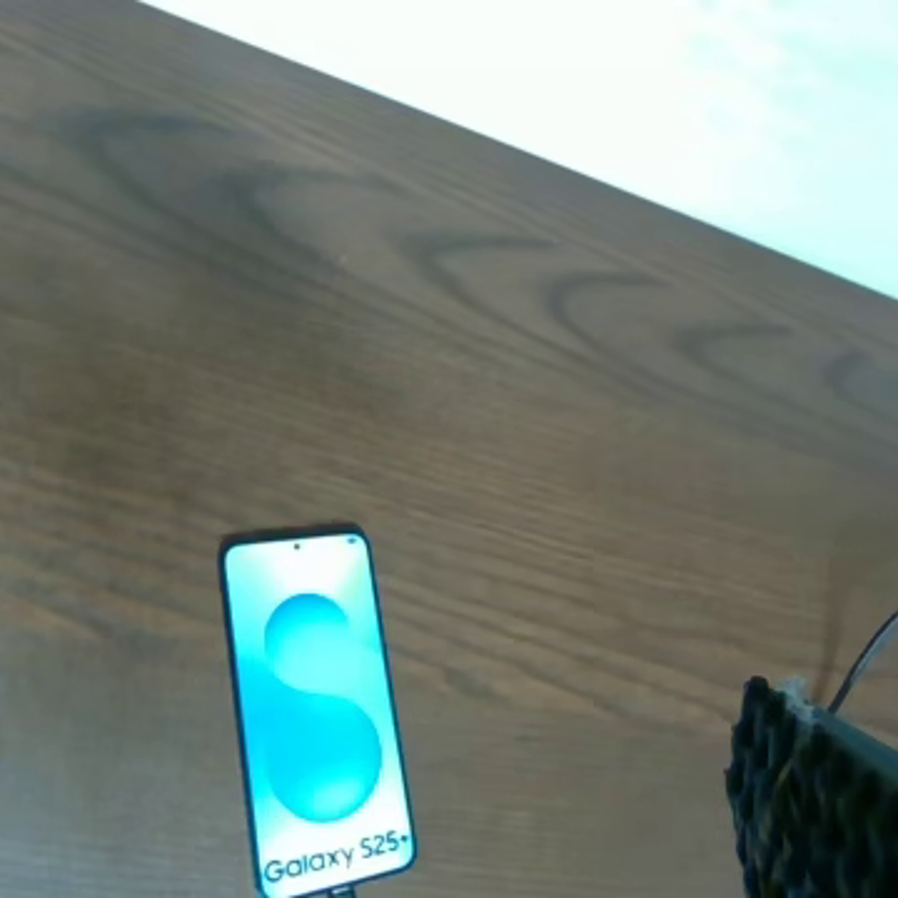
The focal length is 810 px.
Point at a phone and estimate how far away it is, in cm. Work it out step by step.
Location: (313, 682)
Edge pixels: (238, 718), (394, 699)
Span in pixels = sqrt((394 - 238)**2 + (718 - 699)**2) = 157 px
Real span ~ 7.5 cm
Distance = focal length * real span / span in pixels = 810 * 7.5 / 157 = 38.7 cm
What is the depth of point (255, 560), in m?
0.39
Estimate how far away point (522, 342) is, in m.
0.49
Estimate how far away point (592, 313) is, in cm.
51.7
